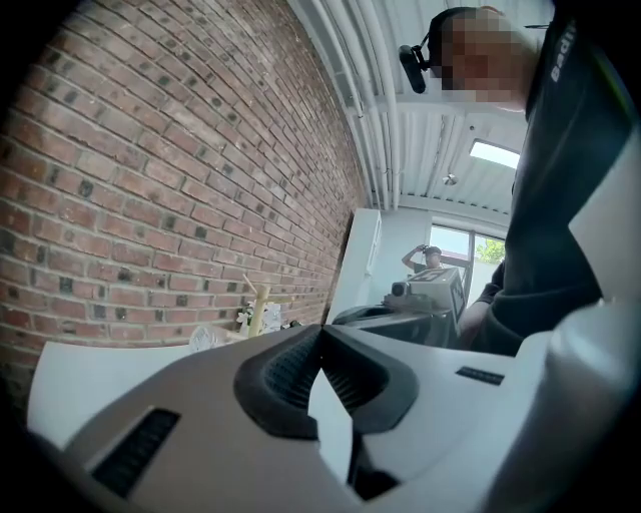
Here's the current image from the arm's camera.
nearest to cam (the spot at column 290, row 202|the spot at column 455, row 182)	spot at column 290, row 202
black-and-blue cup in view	False
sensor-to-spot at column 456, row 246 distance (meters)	2.40
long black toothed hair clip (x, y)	No long black toothed hair clip visible
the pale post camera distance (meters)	0.28
